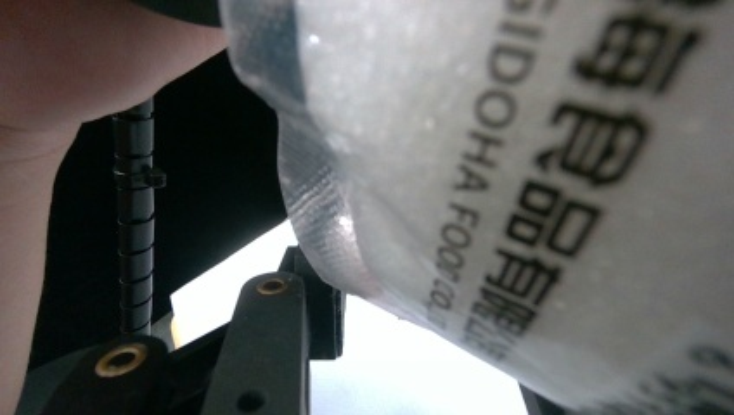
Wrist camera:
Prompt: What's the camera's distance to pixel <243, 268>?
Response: 36.6 cm

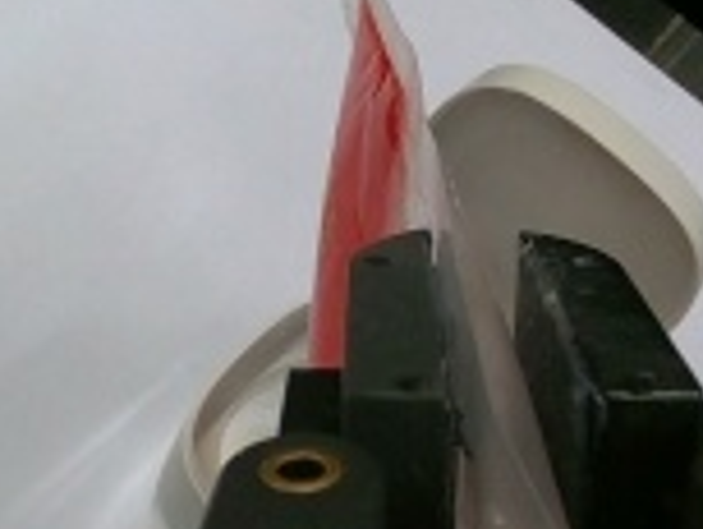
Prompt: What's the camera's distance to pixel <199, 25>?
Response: 42.9 cm

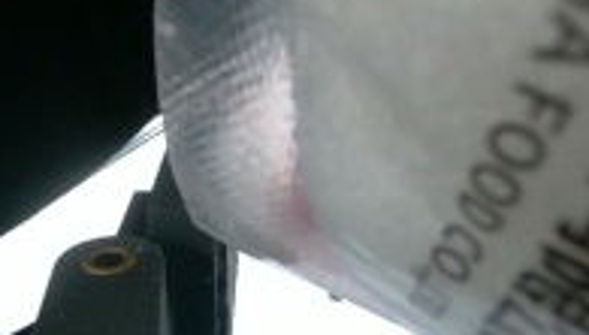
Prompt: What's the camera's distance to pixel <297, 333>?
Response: 28.3 cm

